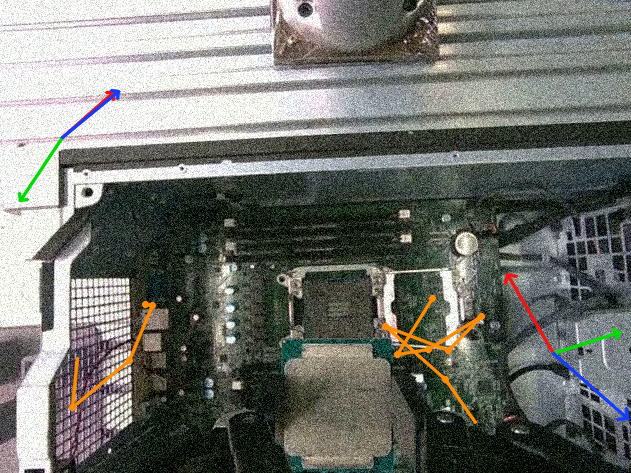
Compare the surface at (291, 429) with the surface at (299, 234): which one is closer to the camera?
the surface at (291, 429)

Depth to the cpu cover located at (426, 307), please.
337 millimeters

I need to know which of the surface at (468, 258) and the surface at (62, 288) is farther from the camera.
the surface at (468, 258)

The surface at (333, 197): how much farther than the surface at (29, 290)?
110 millimeters

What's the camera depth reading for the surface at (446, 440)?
99 millimeters

